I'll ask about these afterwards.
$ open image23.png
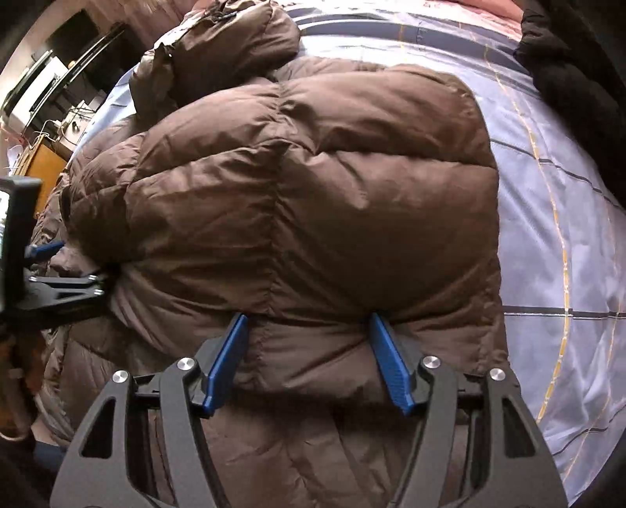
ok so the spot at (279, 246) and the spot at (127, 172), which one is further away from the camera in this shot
The spot at (127, 172), I'd say.
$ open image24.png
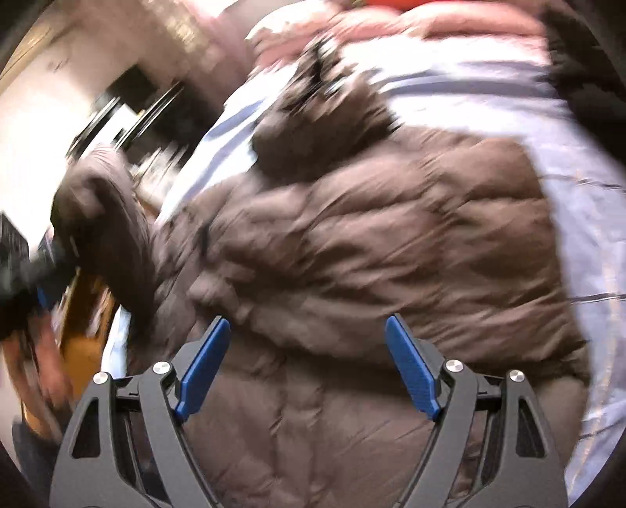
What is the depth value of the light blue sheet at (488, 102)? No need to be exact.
312 millimetres or so.
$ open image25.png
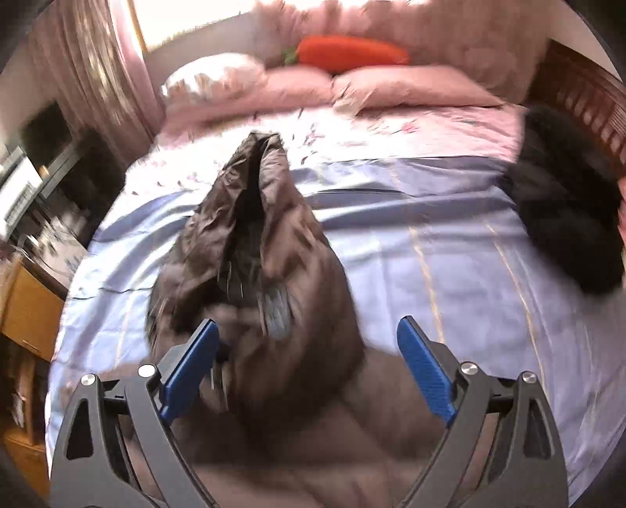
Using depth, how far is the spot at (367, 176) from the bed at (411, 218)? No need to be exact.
137 millimetres
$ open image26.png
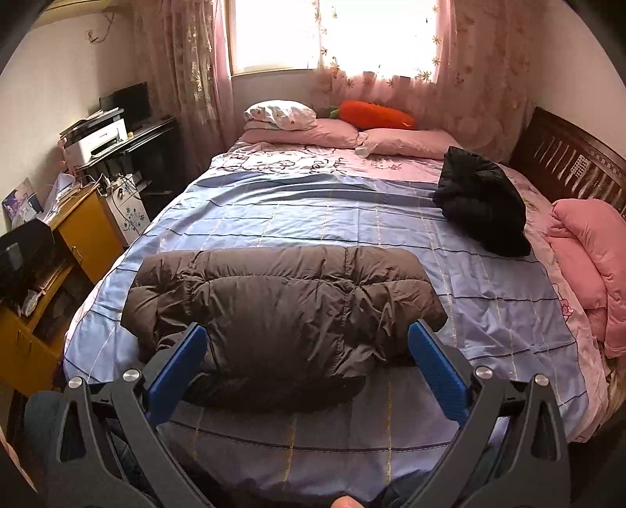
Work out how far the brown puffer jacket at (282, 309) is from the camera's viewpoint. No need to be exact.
I'd estimate 378 millimetres.
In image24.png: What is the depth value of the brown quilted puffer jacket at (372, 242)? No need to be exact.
Estimated at 209 millimetres.
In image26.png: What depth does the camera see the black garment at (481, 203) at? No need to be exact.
654 millimetres from the camera.
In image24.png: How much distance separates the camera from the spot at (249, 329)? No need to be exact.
About 289 millimetres from the camera.
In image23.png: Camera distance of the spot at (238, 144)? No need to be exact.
Close to 123 millimetres.
